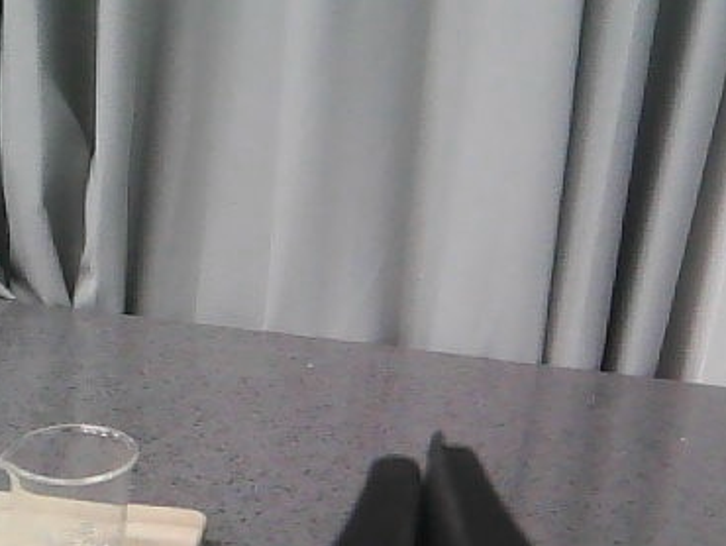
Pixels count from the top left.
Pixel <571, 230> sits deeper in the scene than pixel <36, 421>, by 0.17 m.
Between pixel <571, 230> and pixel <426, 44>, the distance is 0.19 m.
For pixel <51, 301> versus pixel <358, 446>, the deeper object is pixel <51, 301>.
